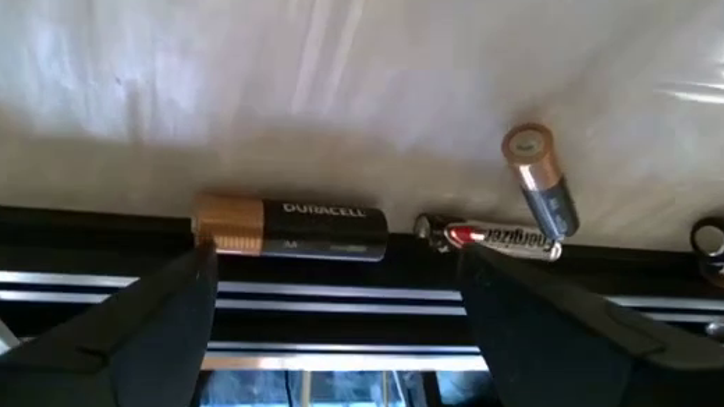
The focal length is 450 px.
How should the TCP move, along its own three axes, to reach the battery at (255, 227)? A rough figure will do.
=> Go 2 centimeters left, 1 centimeter up and 0 centimeters forward.
